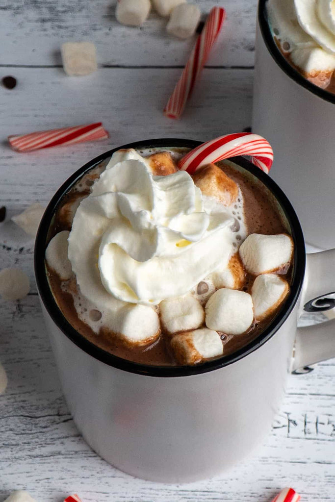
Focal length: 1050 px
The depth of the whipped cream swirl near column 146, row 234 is 29.4 cm.
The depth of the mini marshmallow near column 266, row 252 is 30.3 cm.
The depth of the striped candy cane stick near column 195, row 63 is 43.4 cm.
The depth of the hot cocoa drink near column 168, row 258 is 29.8 cm.
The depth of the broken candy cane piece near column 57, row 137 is 42.4 cm.
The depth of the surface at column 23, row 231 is 40.8 cm.
